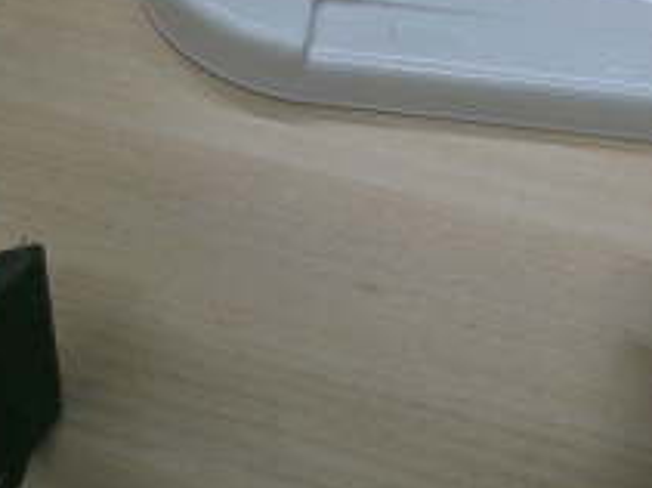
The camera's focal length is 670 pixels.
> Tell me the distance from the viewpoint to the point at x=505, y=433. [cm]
9.6cm
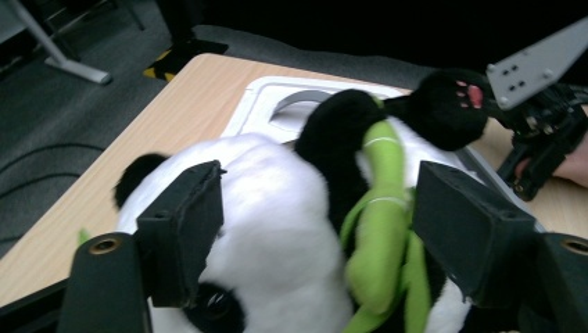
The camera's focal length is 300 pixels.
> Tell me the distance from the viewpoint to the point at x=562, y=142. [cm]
26.2cm
